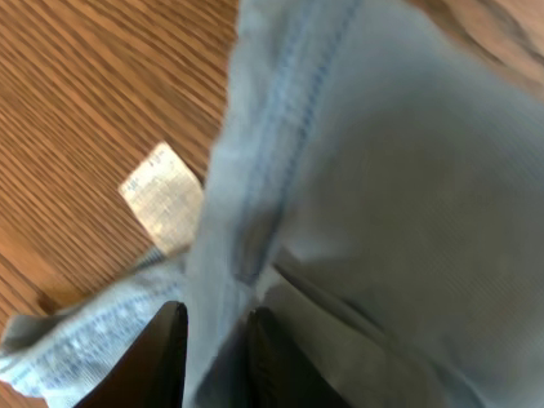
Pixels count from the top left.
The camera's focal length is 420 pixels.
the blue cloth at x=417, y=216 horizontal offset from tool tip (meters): right 0.053
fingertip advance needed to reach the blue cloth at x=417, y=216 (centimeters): 2.3
